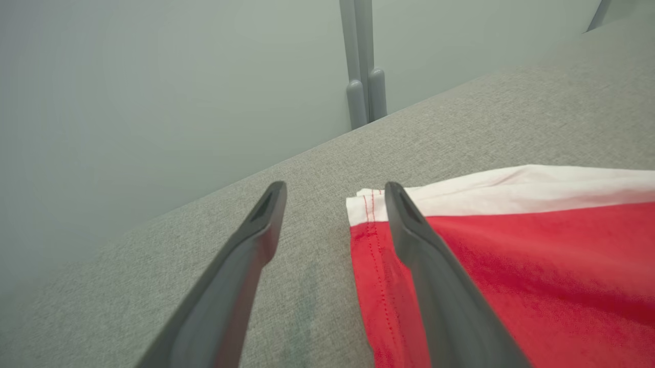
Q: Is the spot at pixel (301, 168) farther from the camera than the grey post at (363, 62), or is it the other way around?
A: The grey post at (363, 62).
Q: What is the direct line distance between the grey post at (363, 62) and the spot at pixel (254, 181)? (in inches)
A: 16.3 inches.
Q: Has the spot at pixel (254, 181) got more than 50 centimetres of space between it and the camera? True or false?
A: False.
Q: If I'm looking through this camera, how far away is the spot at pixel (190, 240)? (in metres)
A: 0.175 metres.
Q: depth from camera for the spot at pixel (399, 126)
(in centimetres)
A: 22.5 centimetres.
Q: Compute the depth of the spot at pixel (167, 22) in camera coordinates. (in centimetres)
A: 33.6 centimetres.
